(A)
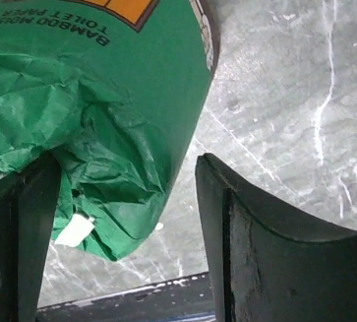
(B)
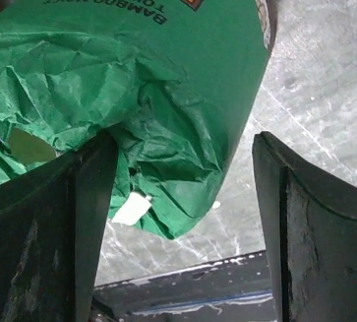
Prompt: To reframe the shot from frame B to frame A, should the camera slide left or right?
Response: right

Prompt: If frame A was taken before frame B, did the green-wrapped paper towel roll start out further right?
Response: no

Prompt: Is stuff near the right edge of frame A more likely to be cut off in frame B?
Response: yes

